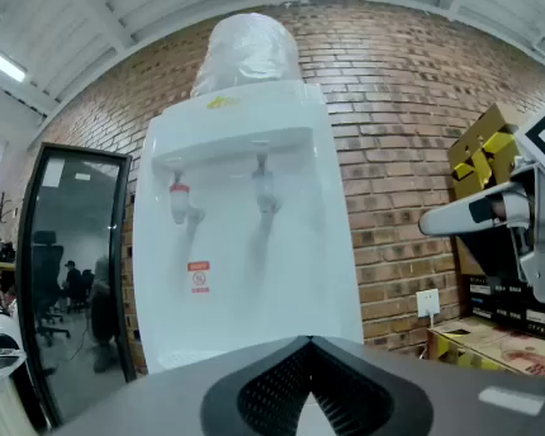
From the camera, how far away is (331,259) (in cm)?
20.1

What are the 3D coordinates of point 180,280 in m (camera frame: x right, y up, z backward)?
(-0.132, -0.085, -0.254)

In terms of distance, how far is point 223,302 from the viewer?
0.237 m

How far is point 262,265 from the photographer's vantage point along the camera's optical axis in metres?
0.240

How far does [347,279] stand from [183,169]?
28.6cm

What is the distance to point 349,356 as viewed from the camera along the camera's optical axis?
0.226ft

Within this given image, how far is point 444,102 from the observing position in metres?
0.629

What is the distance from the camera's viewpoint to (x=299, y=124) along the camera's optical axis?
0.244 meters

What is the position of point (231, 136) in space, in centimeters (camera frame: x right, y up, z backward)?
(-5.7, 11.0, -25.5)

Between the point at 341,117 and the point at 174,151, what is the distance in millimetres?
669

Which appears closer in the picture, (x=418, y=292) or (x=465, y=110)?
(x=418, y=292)

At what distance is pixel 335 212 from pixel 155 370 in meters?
0.321

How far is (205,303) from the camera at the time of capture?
0.240 meters

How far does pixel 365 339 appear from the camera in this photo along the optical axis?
49.4 cm

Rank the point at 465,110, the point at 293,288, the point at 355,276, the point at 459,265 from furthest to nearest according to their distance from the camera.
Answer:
the point at 465,110 > the point at 459,265 > the point at 293,288 > the point at 355,276

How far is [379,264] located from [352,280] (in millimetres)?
446

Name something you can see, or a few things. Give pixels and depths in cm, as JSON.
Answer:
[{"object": "dispenser", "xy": [242, 235], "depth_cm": 25.6}]

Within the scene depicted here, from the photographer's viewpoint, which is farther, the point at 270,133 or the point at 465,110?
the point at 465,110
